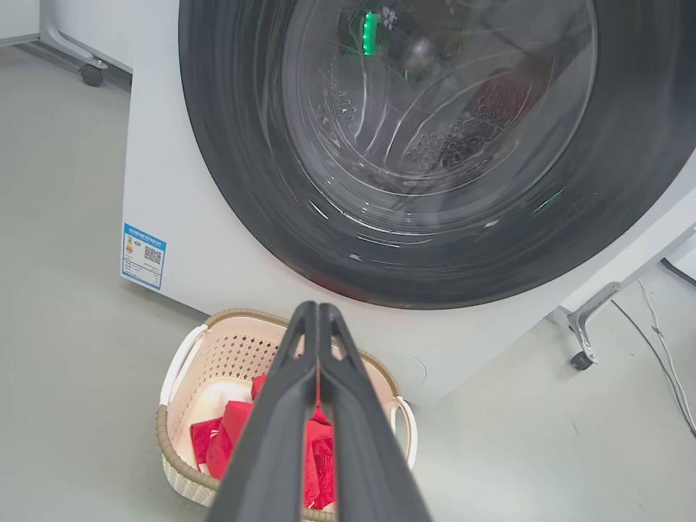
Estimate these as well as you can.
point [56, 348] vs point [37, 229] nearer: point [56, 348]
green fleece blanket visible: N
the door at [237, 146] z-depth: 0.38 m
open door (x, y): open door not found
